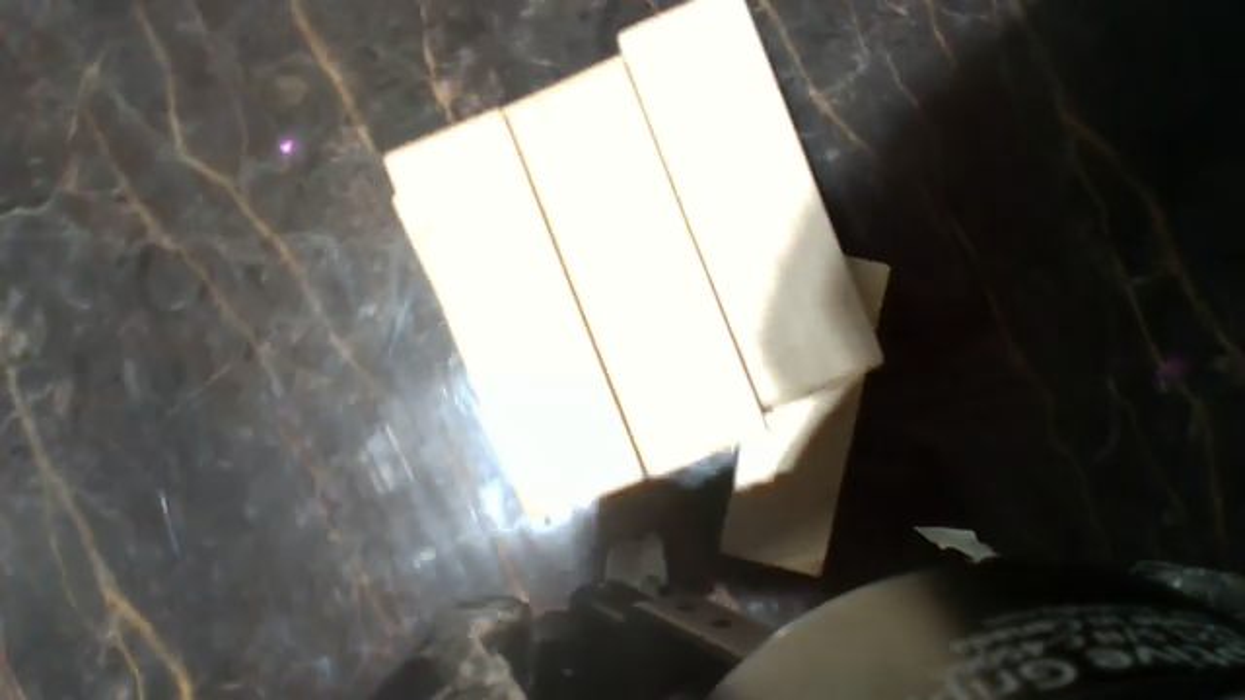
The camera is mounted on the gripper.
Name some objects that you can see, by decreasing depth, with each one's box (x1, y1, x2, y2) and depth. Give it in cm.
light wooden block: [722, 259, 889, 576], 21.1 cm
light wooden block: [385, 111, 642, 517], 17.0 cm
light wooden block: [504, 58, 765, 476], 16.7 cm
light wooden block: [619, 0, 881, 408], 16.5 cm

